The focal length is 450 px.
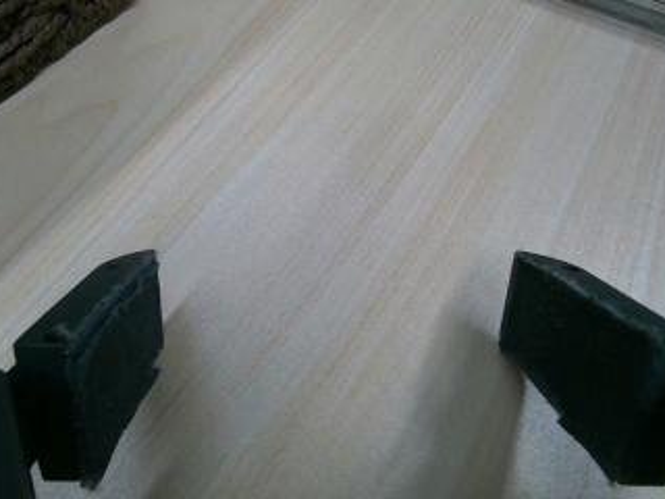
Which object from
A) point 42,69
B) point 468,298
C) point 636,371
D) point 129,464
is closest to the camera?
point 636,371

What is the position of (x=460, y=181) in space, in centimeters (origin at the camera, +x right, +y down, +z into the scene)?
(3.5, -1.9, 12.9)

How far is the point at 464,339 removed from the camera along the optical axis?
0.107 m

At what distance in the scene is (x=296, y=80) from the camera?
0.143 meters

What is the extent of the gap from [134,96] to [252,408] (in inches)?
3.96

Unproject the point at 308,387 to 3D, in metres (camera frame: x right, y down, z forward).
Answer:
(-0.005, 0.030, 0.099)

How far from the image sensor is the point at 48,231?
0.110 meters

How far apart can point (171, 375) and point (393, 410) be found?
49 mm

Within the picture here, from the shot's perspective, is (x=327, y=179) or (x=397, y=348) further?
(x=327, y=179)

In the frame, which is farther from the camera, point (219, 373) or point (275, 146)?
point (275, 146)

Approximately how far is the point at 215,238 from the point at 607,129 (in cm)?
12.0

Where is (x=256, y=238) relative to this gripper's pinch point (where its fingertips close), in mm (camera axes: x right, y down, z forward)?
(-19, -10, 1)

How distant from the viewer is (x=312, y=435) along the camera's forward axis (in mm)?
94

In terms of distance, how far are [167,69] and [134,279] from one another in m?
0.094

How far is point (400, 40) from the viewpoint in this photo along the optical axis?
155 millimetres

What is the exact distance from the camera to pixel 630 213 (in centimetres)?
12.8

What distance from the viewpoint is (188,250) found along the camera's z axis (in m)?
0.111

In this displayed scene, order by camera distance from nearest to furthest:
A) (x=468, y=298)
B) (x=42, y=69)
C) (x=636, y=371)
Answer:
(x=636, y=371) → (x=468, y=298) → (x=42, y=69)

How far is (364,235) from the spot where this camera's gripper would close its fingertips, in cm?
1.5

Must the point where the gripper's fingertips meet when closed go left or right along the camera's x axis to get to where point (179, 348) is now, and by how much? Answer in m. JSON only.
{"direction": "left", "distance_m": 0.034}

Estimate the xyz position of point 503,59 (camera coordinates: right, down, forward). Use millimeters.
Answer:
(56, -63, 154)

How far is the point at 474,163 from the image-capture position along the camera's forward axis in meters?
0.132

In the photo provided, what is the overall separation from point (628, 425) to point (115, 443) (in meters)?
0.076

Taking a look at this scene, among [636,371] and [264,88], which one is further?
[264,88]

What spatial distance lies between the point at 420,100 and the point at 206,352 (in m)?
0.098

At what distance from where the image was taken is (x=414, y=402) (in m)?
0.099

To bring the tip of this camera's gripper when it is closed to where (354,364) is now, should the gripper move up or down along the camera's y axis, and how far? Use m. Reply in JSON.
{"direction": "down", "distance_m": 0.018}
